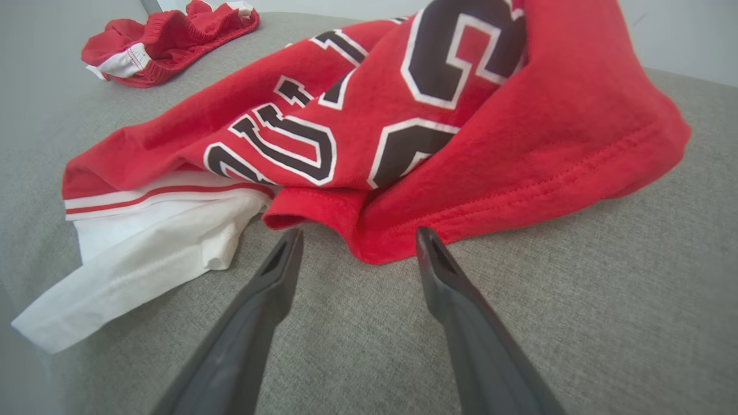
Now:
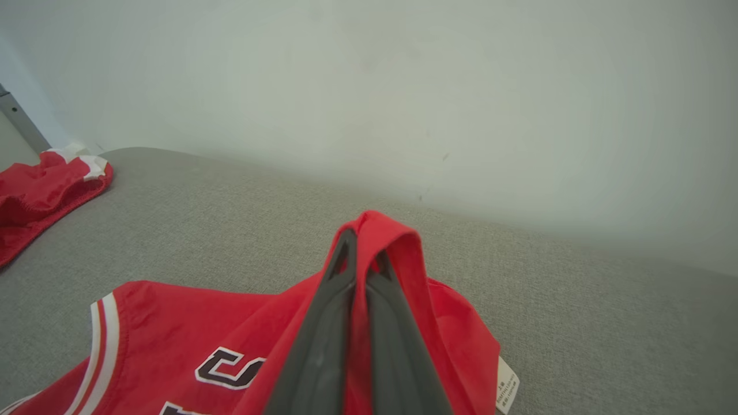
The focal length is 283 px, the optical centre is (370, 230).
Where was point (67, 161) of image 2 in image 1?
[213, 9]
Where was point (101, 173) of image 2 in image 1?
[251, 11]
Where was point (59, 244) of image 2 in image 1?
[223, 62]
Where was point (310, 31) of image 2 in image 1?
out of view
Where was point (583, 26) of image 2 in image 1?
out of view
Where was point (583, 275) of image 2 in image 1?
out of view
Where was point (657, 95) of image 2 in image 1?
out of view
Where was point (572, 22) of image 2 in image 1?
out of view
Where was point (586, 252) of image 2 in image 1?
out of view
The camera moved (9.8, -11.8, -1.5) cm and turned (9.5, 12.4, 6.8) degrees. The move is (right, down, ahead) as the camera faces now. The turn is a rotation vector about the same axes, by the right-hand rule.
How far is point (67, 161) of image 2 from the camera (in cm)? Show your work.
Match in image 1: (213, 9)
Lens distortion: too large to triangulate
Depth ≈ 38.6 cm
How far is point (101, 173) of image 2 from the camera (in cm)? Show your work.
Match in image 1: (251, 11)
Lens distortion: too large to triangulate
Depth ≈ 36.0 cm
